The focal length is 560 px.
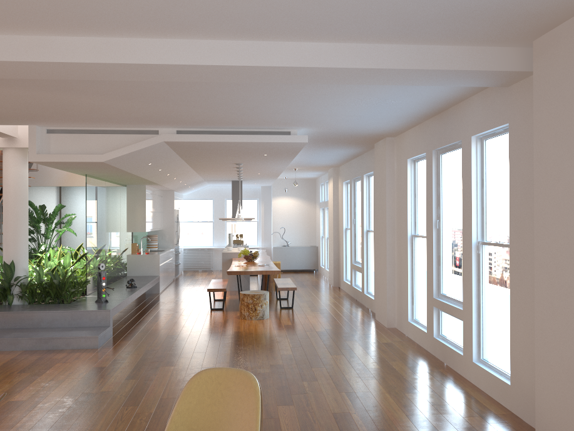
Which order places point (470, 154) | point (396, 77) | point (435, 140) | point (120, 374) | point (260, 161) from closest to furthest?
point (396, 77) → point (470, 154) → point (120, 374) → point (435, 140) → point (260, 161)

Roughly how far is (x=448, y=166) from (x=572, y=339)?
2916 millimetres

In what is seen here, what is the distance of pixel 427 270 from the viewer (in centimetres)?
649

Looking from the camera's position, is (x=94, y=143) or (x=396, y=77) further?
(x=94, y=143)

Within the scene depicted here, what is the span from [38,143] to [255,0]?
472 centimetres

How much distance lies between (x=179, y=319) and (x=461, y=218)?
4.80 metres

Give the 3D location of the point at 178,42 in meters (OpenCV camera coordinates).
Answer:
(-0.75, -1.19, 3.81)

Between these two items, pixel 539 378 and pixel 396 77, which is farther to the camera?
pixel 396 77

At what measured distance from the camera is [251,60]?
12.6 ft

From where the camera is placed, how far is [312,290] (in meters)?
12.0

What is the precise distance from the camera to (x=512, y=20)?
3449 mm

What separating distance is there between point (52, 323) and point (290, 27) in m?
5.48

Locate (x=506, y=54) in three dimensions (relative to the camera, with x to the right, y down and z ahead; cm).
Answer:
(158, -117, 399)

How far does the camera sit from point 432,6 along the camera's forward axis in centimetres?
322

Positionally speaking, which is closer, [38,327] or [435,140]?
[435,140]

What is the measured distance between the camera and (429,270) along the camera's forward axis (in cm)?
642

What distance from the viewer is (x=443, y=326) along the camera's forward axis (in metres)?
6.20

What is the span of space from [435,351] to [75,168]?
17.3ft

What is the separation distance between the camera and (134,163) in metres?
7.75

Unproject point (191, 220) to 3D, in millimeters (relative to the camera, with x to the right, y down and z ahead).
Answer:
(-2908, 142, 16892)

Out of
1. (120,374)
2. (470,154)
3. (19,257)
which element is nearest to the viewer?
(470,154)

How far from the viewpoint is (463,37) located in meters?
3.79

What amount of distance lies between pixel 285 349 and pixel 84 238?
7.18 metres
